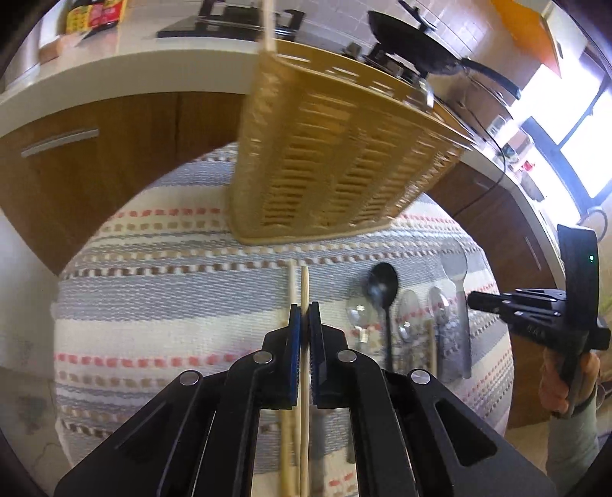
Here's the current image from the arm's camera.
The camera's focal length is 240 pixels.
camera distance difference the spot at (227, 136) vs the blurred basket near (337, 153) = 140 millimetres
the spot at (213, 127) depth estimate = 247 millimetres
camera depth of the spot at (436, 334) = 221 millimetres
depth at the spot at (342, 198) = 172 millimetres
